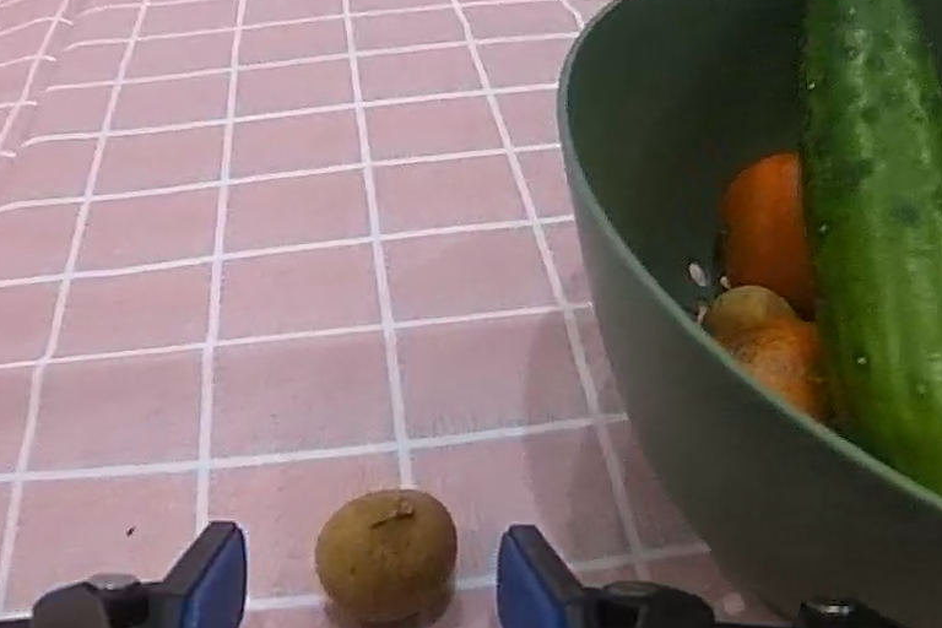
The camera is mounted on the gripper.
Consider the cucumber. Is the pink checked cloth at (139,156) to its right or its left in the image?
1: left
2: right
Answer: 1
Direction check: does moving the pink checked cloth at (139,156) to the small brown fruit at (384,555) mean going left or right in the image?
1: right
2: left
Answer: 1
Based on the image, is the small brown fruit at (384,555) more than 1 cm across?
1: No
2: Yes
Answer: 2
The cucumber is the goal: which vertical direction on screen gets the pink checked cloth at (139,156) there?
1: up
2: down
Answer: 2
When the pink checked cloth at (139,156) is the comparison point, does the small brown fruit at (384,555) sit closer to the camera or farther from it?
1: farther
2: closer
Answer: 2
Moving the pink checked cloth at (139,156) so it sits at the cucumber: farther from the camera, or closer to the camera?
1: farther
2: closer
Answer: 2
